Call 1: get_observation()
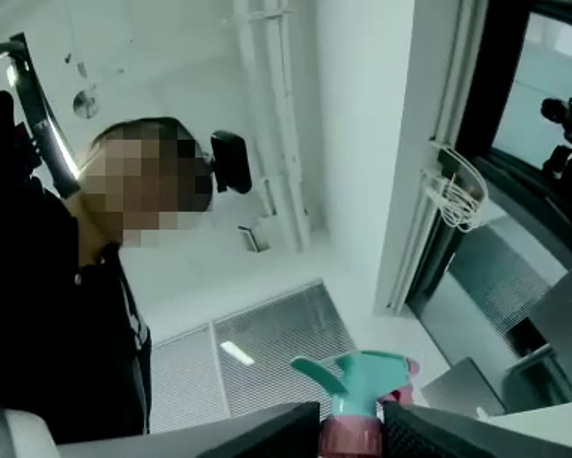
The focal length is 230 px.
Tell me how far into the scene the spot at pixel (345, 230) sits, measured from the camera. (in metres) 1.9 m
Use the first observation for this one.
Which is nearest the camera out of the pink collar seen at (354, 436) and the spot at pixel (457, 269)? the pink collar seen at (354, 436)
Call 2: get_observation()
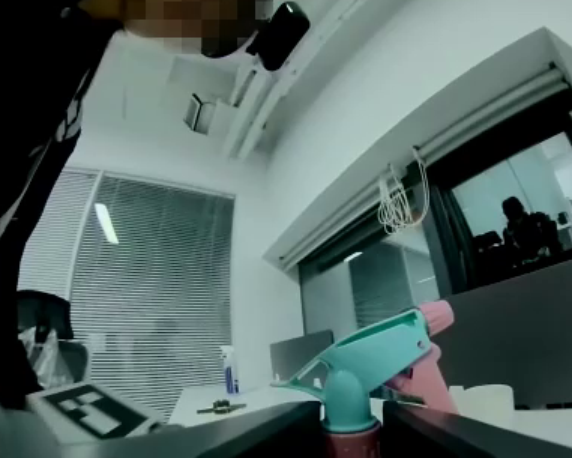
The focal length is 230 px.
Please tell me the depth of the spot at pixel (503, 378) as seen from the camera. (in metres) 0.2 m
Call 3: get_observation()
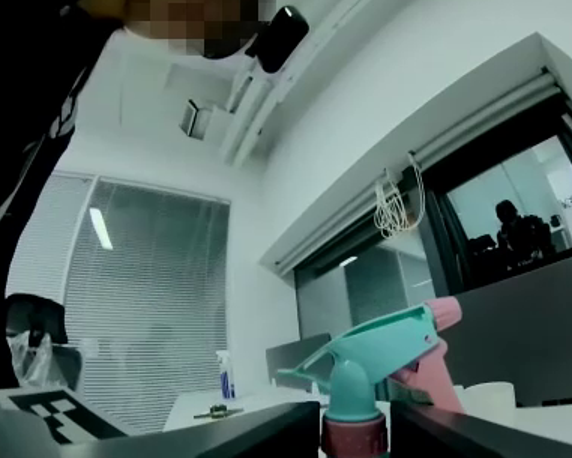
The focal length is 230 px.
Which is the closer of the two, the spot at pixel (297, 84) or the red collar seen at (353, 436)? the red collar seen at (353, 436)
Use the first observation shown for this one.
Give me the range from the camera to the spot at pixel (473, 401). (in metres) 0.5 m
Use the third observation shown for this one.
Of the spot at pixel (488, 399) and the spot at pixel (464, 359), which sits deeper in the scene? the spot at pixel (464, 359)
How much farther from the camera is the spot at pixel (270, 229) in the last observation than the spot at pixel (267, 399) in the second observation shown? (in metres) 1.1 m
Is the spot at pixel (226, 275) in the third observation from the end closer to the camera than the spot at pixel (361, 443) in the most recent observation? nope
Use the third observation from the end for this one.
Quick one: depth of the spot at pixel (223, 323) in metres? 2.1 m
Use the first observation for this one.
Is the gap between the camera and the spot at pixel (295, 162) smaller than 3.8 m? yep
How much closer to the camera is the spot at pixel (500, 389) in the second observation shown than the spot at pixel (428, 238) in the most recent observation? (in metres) 0.7 m
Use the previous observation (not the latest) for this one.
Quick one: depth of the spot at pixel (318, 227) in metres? 1.5 m
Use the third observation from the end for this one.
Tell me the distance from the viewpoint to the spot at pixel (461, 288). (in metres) 1.5 m
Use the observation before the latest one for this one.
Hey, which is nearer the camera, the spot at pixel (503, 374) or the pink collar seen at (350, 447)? the pink collar seen at (350, 447)
